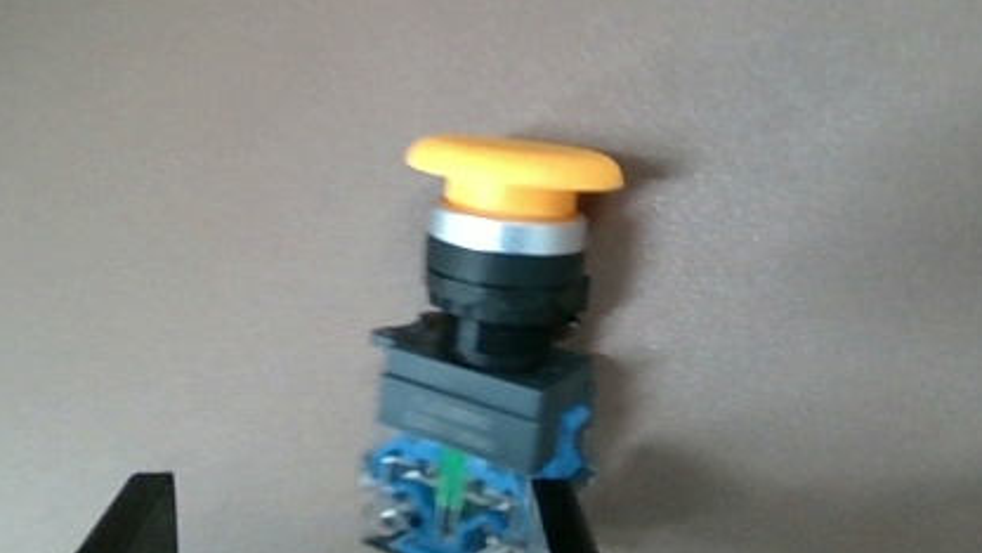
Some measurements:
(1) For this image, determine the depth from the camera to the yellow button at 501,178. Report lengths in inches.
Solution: Around 6.7in.
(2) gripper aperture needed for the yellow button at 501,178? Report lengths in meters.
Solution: Around 0.015m.
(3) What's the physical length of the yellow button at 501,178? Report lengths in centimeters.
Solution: Around 3.7cm.
